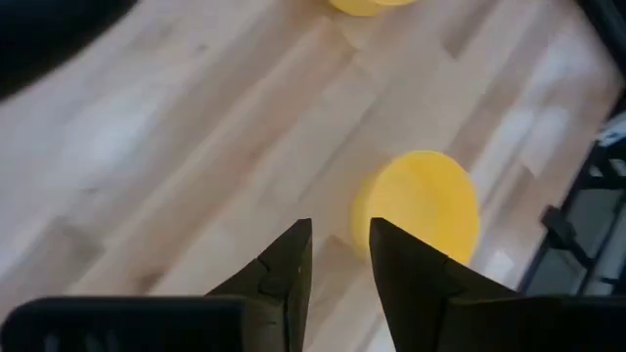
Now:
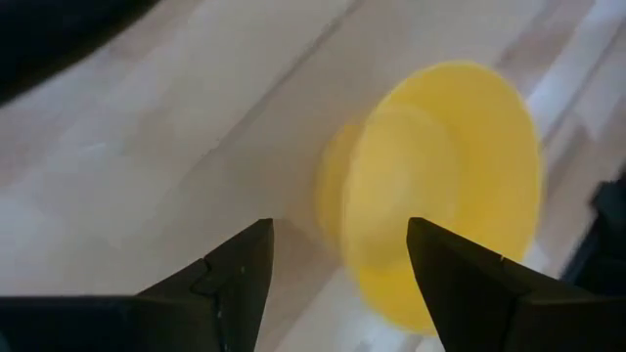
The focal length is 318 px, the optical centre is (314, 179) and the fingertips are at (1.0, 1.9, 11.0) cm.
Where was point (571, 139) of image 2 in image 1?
[519, 178]
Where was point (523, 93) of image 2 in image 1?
[471, 160]
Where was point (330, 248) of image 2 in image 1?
[362, 254]
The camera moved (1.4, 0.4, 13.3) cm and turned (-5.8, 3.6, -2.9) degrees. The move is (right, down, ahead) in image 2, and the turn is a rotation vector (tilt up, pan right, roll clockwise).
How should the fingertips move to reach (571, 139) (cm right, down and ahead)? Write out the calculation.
Same point in image 1: (519, 178)
Lens distortion: small
Without the rotation = (519, 178) rotated by (5.8, -3.6, 2.9) degrees = (493, 156)
Shift in x = 493 − 571 = -78 px
Pixels from centre = 493 − 314 = 179 px
Depth = (focal length × move right − pixels from centre × move ahead) ÷ shift = (318 × 1.4 − 179 × 13.3) ÷ (-78) = (445.2 − 2380.7) ÷ (-78) = -1935.5 ÷ (-78) = 24.8 cm
Right of the camera ≈ 20.3 cm
Down from the camera ≈ -3.2 cm
Offset = (right, down, depth) − fingertips = (20.3, -3.2, 24.8) − (1.0, 1.9, 11.0) = (19.3, -5.1, 13.8) cm
Would closing now pinch that exact spot? no
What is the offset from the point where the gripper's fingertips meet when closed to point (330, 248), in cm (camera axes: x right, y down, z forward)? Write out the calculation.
Same point in image 1: (362, 254)
Lens distortion: small
Without the rotation = (362, 254) rotated by (5.8, -3.6, 2.9) degrees = (338, 222)
Shift in y = 222 − 248 = -26 px
Pixels from centre = 222 − 179 = 43 px
Depth = (focal length × move down − pixels from centre × move ahead) ÷ shift = (318 × 0.4 − 43 × 13.3) ÷ (-26) = (127.2 − 571.9) ÷ (-26) = -444.7 ÷ (-26) = 17.1 cm
Right of the camera = (x − centre x) × depth ÷ focal length = (330 − 314) × 17.1 ÷ 318 = 0.9 cm
Down from the camera = (y − centre y) × depth ÷ focal length = (248 − 179) × 17.1 ÷ 318 = 3.7 cm
Offset = (right, down, depth) − fingertips = (0.9, 3.7, 17.1) − (1.0, 1.9, 11.0) = (-0.1, 1.8, 6.1) cm
Would closing now pinch that exact spot? no
